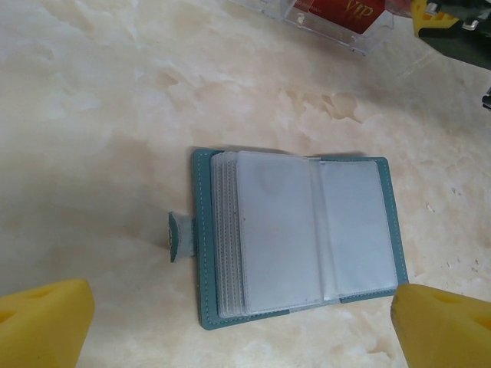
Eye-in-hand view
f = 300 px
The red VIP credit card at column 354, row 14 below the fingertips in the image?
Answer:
no
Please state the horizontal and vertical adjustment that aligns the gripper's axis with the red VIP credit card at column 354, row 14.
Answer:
right 9.8 cm, then up 9.3 cm
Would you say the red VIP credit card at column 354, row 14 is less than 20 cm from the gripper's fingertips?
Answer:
no
